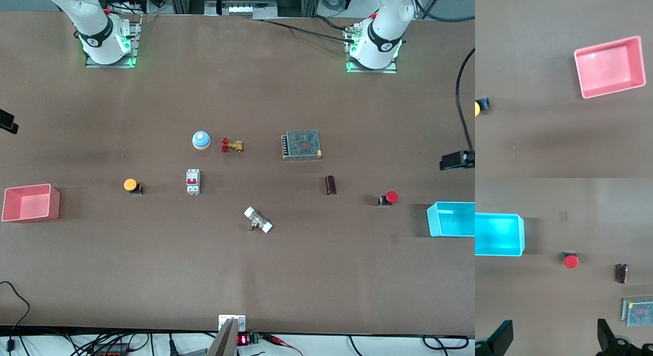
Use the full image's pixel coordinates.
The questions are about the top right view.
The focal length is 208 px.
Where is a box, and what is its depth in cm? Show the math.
Location: (610, 66)
Edges: (578, 75), (643, 60)
Size in pixels = √((643 − 578)² + (75 − 60)²) = 67 px
Real size ≈ 15.2 cm
Depth = focal length × real size ÷ size in pixels = 208 × 15.2 ÷ 67 = 47.2 cm
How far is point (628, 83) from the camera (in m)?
0.505
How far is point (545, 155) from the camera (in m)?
0.577
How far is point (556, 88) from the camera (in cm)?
53.5
